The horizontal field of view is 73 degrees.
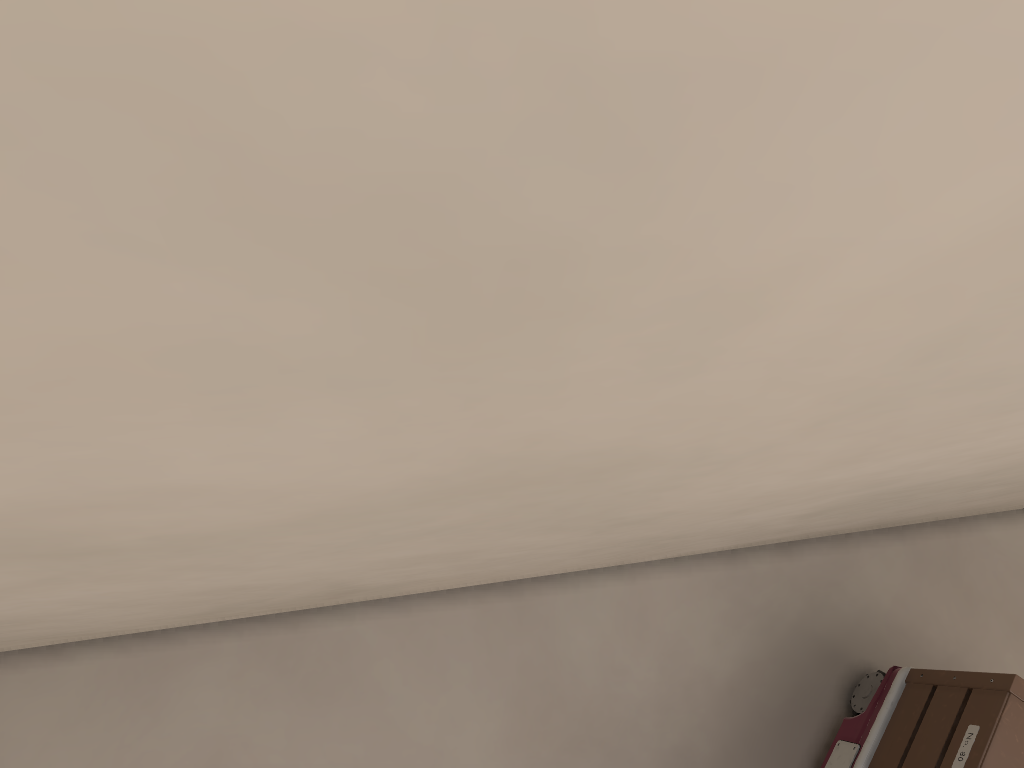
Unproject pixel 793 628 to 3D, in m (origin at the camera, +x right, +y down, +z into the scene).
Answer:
(0.567, 0.493, 1.404)

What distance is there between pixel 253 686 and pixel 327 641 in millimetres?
145

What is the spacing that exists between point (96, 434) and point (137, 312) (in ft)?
0.358

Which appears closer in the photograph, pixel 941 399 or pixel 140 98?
pixel 140 98

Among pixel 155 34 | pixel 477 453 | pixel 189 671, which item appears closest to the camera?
pixel 155 34

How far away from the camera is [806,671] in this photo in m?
1.378

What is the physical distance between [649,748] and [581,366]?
1.253m

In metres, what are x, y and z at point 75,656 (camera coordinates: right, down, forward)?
(-0.779, 0.486, 1.243)

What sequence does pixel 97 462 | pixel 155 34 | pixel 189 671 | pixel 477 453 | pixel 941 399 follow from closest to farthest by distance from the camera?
pixel 155 34, pixel 97 462, pixel 477 453, pixel 941 399, pixel 189 671

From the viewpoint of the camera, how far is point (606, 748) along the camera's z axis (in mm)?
1289

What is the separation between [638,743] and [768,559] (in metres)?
0.451

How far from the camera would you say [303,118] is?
0.418 ft

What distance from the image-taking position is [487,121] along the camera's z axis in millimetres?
135

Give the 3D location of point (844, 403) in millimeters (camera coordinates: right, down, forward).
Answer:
(187, 11, 392)

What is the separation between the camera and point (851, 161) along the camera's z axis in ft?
0.544

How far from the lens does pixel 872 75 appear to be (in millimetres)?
138

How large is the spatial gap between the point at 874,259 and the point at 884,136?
7.0 centimetres

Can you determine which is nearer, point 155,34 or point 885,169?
point 155,34

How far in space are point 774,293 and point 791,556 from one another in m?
1.376

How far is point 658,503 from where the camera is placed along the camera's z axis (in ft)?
2.166

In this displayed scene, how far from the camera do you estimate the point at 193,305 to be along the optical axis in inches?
7.30

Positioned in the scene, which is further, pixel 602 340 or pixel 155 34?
pixel 602 340

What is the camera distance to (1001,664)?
4.680 feet
